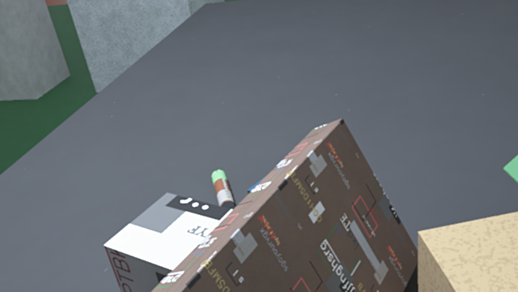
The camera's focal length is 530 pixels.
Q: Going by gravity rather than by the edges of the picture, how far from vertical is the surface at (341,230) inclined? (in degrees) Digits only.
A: 27
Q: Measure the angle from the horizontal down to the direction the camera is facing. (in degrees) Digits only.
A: 28
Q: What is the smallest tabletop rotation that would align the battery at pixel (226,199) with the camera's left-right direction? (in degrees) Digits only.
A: 78
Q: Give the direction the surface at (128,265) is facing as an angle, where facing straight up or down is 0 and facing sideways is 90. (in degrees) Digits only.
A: 90
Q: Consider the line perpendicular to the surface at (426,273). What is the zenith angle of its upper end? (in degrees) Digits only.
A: 90
